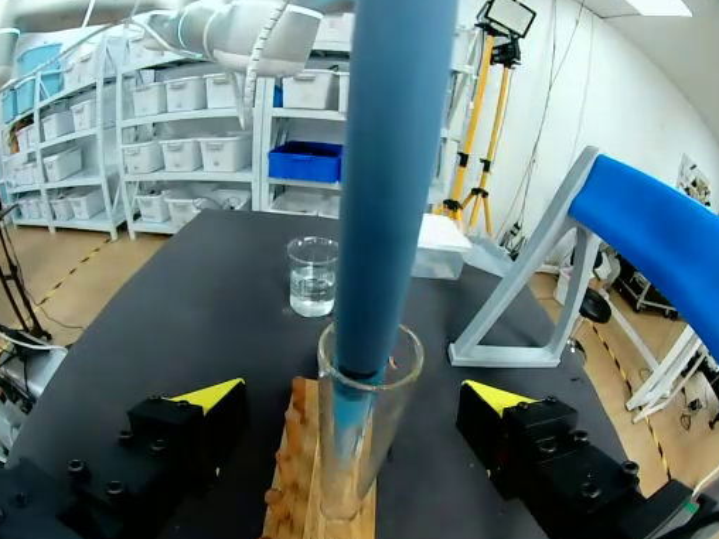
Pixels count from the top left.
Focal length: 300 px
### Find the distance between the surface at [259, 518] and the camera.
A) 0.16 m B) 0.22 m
A) 0.16 m

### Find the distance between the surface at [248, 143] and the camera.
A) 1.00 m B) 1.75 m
B) 1.75 m

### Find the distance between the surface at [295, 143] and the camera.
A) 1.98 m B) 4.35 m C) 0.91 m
A) 1.98 m

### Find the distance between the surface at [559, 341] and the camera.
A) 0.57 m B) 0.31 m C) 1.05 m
B) 0.31 m

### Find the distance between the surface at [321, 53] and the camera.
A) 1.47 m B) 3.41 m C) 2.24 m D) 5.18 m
A) 1.47 m

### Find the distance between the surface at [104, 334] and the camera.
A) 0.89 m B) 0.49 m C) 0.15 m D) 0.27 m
D) 0.27 m

